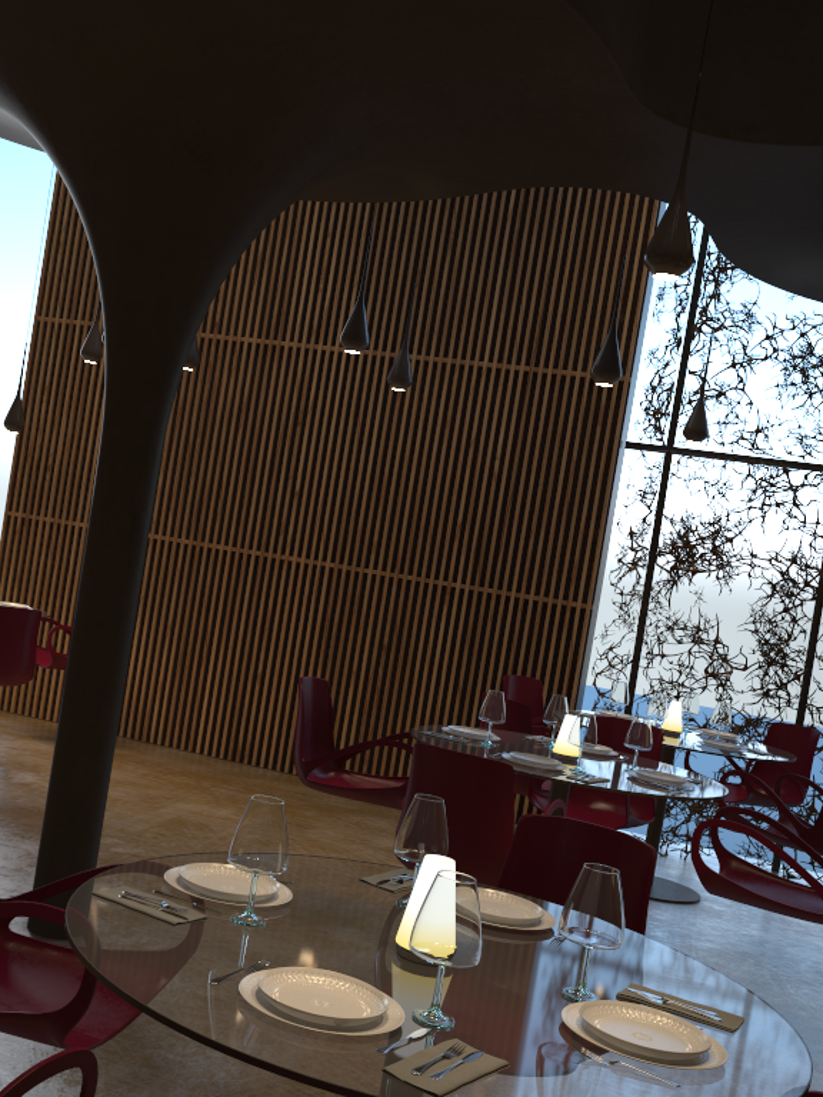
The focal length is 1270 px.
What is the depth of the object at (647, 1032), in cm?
260.8
